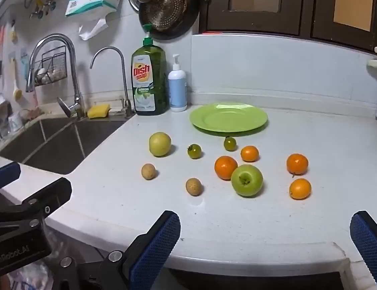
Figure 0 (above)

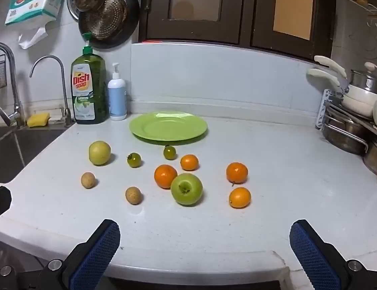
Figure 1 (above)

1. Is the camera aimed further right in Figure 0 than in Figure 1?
no
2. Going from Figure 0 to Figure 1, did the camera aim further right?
yes
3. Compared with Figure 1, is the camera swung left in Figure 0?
yes
